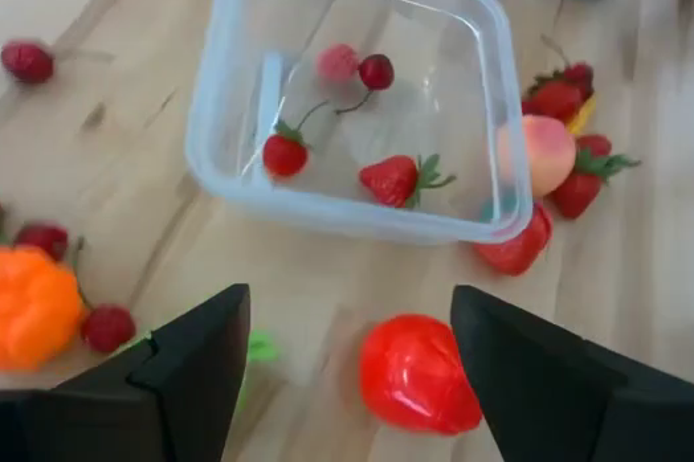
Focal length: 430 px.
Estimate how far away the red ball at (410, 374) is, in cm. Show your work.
Actual size ≈ 5.4 cm
Edge pixels: (389, 318), (433, 433)
Apparent size = √((433 − 389)² + (433 − 318)²) = 123 px
Depth = focal length × actual size / apparent size = 430 × 5.4 / 123 = 18.9 cm
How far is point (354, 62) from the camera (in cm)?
28.3
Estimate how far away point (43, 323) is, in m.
0.175
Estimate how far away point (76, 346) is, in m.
0.203
